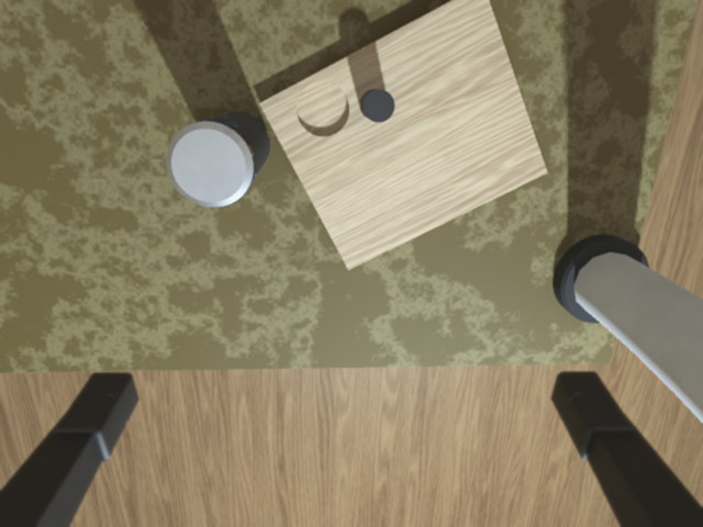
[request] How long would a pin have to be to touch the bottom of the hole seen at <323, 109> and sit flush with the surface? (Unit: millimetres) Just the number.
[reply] 6
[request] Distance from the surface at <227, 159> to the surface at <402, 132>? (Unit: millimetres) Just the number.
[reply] 179
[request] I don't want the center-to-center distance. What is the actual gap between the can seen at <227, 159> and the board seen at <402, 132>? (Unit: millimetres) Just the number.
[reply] 5
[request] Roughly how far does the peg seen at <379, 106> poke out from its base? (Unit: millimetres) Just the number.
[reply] 35
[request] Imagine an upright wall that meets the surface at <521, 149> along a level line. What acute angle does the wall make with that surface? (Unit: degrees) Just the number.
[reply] 90
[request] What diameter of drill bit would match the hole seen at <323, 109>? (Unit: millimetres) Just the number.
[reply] 45
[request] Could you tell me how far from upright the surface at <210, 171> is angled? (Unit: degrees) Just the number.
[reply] 90
